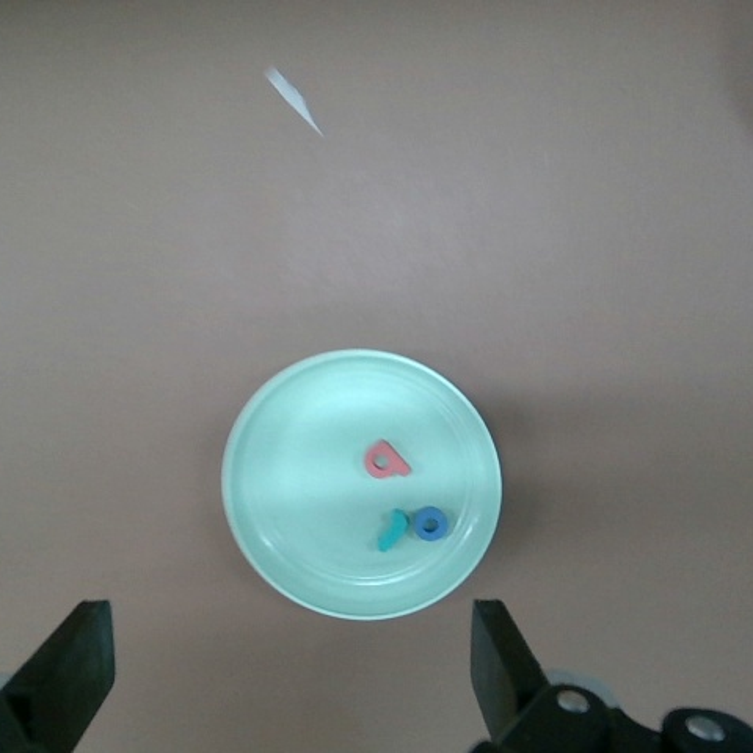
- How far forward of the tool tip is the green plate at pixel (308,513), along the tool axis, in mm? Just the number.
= 285
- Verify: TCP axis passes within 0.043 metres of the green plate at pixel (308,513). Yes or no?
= no
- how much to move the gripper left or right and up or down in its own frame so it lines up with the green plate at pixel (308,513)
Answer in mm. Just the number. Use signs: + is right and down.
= [-8, 60]
